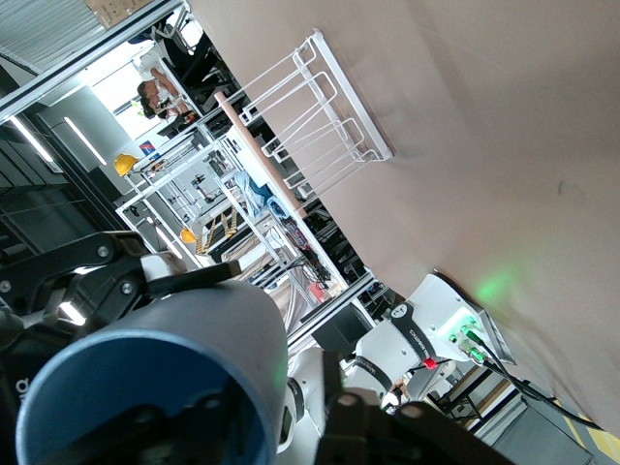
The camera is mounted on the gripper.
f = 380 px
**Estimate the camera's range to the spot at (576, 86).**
28.3 cm

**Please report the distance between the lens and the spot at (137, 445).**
10.1 cm

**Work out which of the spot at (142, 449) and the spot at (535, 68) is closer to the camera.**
the spot at (142, 449)

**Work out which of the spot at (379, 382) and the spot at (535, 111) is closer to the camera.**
the spot at (535, 111)

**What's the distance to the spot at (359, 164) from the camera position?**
78.2 cm

